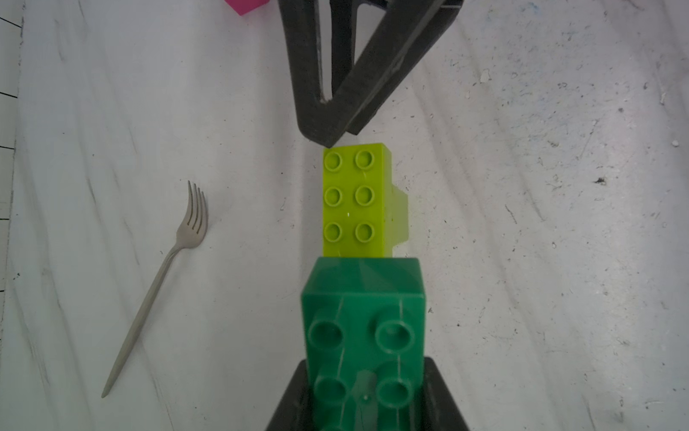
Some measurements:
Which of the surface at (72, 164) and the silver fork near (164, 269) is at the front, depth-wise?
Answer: silver fork near (164, 269)
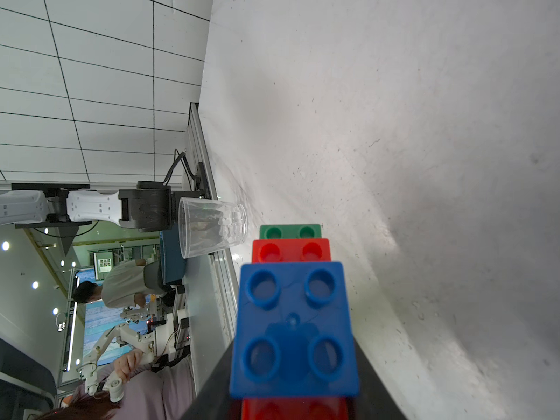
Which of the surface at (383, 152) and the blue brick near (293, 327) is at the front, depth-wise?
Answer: blue brick near (293, 327)
